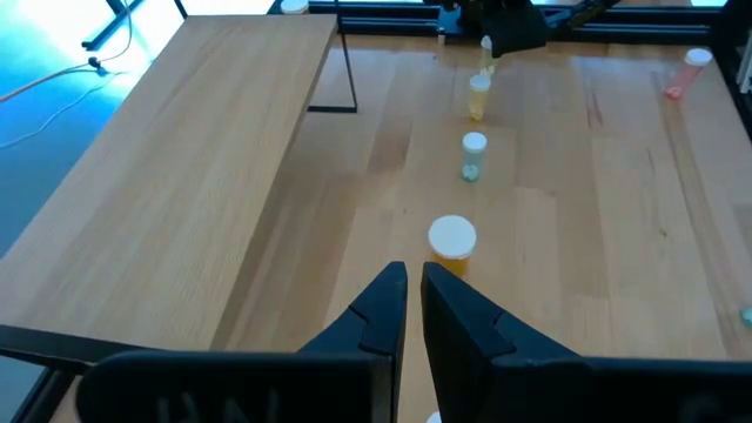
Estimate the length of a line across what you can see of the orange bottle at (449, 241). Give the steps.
True span ≈ 4.5 cm
Endpoints: (428, 233), (473, 251)
Span in pixels = sqrt((473 - 428)^2 + (251 - 233)^2) = 48 px
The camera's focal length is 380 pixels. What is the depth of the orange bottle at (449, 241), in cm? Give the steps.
Depth = focal length * true span / span in pixels = 380 * 4.5 / 48 = 35.6 cm
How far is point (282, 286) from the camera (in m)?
0.423
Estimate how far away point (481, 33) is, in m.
0.607
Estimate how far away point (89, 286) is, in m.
0.273
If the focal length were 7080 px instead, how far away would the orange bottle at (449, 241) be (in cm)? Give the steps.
Depth = focal length * true span / span in pixels = 7080 * 4.5 / 48 = 663.8 cm
